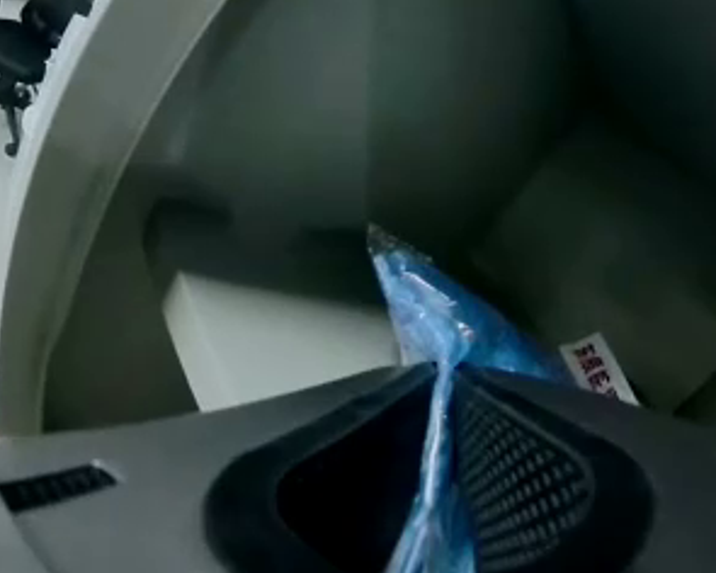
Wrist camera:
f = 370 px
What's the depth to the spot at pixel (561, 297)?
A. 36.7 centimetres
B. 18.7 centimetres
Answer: A
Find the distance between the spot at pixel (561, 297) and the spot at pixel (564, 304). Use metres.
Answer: 0.008 metres
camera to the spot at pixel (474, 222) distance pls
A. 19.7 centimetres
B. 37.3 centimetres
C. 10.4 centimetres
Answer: B
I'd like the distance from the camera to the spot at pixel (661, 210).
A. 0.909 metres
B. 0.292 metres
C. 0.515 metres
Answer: B
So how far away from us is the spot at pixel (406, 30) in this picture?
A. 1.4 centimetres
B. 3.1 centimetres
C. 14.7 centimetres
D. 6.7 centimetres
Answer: C
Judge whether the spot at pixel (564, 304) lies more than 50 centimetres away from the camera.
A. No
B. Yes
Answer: A
